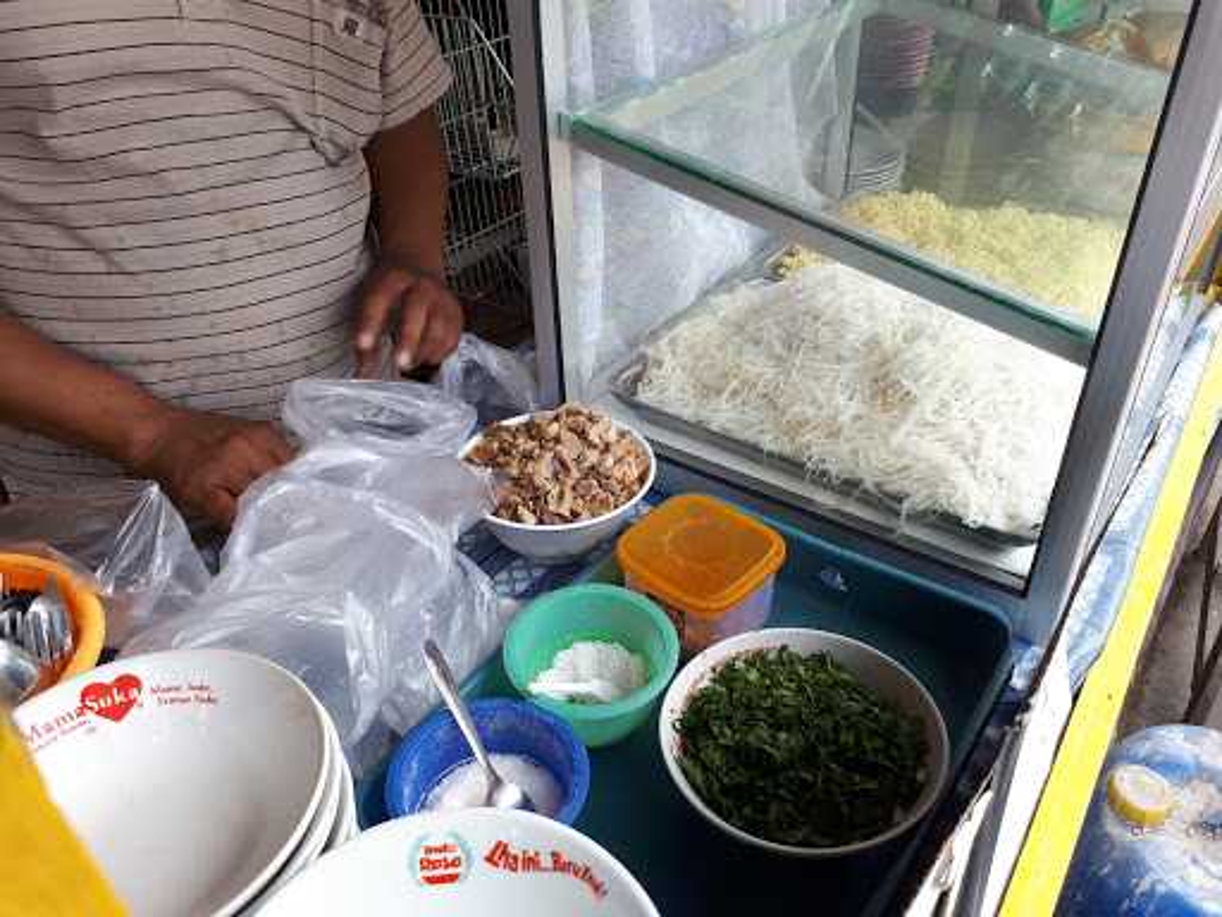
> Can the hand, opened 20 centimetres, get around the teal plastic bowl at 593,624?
Yes
